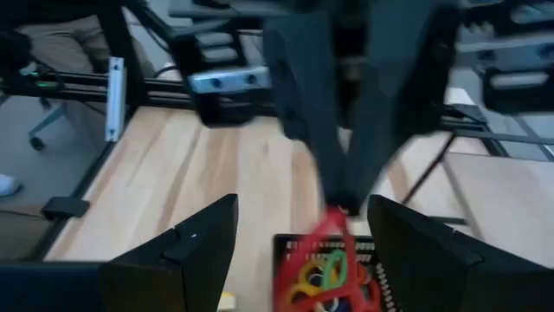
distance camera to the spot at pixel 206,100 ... 16.7 centimetres.
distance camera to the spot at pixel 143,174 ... 46.8 centimetres.
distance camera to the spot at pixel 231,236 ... 9.5 centimetres.
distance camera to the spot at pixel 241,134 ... 55.3 centimetres.
